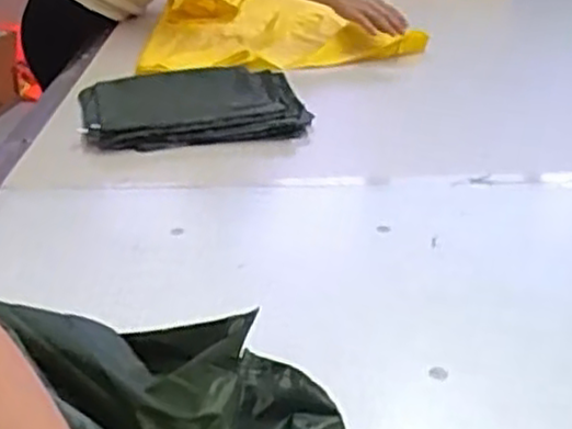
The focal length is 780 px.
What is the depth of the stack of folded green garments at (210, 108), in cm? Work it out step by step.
Edges: (81, 125), (304, 105)
True span ≈ 35.1 cm
Apparent span = √((304 - 81)² + (125 - 105)²) = 224 px
Depth = focal length · true span / apparent span = 780 · 35.1 / 224 = 122.2 cm
